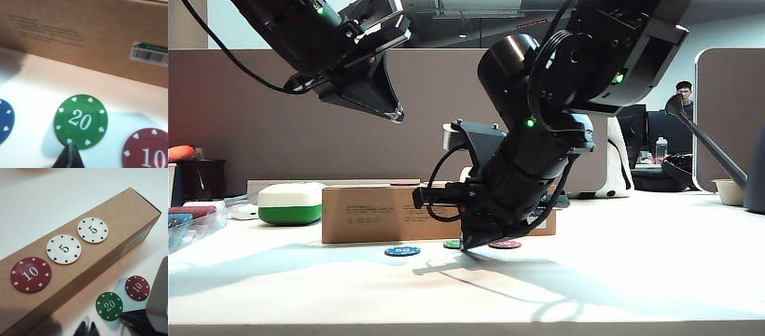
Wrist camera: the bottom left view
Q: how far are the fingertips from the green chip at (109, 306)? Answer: 6.6 in
